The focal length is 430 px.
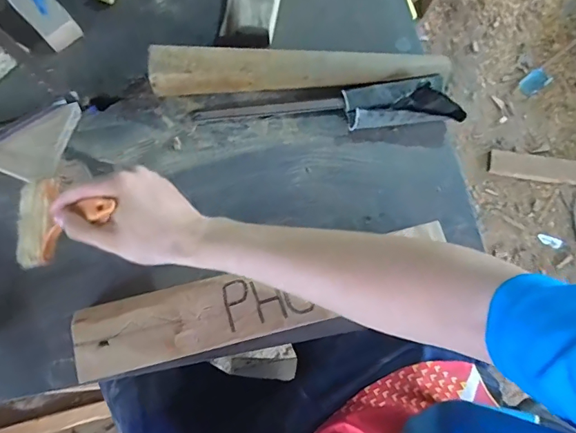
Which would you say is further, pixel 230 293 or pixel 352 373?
pixel 352 373

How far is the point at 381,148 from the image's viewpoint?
1.740 feet

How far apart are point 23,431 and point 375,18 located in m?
1.212

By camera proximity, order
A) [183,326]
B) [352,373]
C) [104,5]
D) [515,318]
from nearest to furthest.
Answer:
[515,318]
[183,326]
[352,373]
[104,5]

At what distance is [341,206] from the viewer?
1.674ft

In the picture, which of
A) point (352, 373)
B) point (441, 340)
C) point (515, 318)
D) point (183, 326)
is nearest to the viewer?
point (515, 318)

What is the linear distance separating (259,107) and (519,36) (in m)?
1.366

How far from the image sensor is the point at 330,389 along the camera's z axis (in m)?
0.495

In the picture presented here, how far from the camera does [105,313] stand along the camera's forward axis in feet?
1.399

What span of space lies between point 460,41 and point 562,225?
2.300ft

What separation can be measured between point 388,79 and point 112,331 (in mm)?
426

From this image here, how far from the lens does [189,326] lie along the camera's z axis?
431 mm

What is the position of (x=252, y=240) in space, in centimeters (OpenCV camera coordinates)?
(-3.1, 2.1, 37.1)

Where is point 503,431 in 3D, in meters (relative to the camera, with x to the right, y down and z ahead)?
(0.155, 0.155, 0.315)

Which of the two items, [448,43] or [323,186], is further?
[448,43]

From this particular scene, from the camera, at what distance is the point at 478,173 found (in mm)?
1379

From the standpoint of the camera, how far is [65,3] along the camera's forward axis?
549 millimetres

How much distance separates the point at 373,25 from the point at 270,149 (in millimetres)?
231

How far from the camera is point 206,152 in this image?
518 mm

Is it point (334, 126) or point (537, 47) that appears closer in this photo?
point (334, 126)

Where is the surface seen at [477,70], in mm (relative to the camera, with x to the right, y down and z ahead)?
(645, -495, 1488)

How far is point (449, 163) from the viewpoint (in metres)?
0.525

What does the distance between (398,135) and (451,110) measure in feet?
0.215
